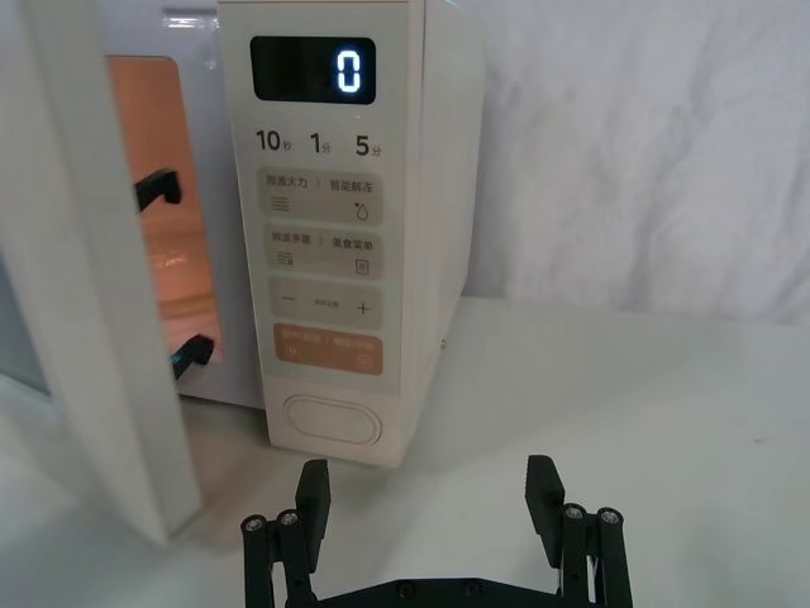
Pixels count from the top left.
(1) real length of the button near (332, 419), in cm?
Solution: 6 cm
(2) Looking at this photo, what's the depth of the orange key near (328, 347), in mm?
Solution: 254 mm
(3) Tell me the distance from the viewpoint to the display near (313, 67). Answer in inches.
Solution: 8 in
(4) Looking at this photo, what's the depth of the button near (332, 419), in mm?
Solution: 275 mm
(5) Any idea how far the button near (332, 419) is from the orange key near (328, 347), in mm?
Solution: 47 mm
